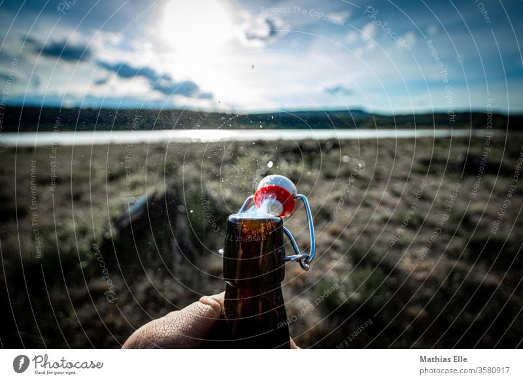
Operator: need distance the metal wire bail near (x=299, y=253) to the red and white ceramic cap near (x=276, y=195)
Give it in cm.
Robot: 4.5 centimetres
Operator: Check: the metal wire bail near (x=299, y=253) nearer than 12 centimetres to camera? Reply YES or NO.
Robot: NO
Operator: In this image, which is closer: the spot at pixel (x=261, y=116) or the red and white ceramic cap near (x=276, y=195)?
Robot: The red and white ceramic cap near (x=276, y=195)
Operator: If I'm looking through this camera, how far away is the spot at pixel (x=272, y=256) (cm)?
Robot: 23.3 centimetres
